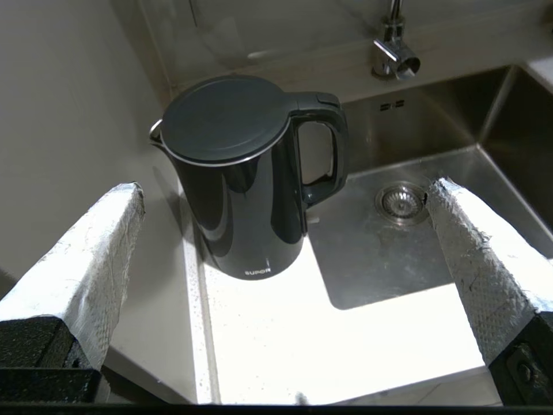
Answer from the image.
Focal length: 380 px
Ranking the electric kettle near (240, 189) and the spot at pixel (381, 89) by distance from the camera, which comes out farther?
The spot at pixel (381, 89).

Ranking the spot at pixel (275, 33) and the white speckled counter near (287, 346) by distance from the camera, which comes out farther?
The spot at pixel (275, 33).

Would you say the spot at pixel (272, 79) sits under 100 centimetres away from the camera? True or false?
True.

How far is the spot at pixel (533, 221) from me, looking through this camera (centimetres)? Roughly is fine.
78 centimetres.

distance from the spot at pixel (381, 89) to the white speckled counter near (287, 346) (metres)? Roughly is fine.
0.52 metres.

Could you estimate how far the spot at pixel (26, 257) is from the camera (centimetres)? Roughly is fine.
16 centimetres.

